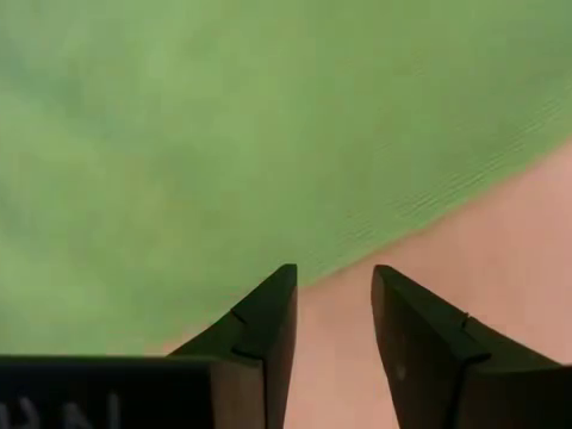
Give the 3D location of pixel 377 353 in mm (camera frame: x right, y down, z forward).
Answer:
(34, 51, 140)

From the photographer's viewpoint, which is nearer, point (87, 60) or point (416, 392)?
point (416, 392)

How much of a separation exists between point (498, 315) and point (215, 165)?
0.117m

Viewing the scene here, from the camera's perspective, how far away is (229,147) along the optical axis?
14.6cm

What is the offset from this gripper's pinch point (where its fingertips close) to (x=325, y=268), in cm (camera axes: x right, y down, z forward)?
(0.1, 0.0, 3.3)

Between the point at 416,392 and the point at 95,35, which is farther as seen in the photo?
the point at 95,35

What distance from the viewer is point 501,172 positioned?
0.133m

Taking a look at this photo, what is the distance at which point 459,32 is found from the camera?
5.31 inches

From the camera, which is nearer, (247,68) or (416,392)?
(416,392)

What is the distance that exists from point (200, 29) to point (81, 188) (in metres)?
0.077

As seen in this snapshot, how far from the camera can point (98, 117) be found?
153 millimetres

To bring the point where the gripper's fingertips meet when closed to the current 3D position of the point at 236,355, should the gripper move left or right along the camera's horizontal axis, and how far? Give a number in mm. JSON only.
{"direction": "left", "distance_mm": 22}

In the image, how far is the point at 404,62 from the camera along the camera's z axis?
13.7 centimetres

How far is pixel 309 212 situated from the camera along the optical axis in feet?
0.467

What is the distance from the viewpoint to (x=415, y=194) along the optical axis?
0.137 meters

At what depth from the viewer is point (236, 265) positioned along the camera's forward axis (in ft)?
0.479

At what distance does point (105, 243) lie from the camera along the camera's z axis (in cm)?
15.3

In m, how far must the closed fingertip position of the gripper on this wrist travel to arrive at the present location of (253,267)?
0.045

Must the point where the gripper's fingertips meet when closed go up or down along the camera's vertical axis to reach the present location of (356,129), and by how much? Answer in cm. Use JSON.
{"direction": "up", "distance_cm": 5.1}

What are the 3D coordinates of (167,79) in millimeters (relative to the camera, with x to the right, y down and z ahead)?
(-45, -52, 149)

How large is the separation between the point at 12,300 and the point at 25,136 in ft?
0.218

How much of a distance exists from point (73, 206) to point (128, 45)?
66mm

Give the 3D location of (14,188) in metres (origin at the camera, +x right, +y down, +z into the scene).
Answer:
(-0.109, -0.010, 0.158)

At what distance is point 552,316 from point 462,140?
0.230ft

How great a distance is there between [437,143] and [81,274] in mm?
145
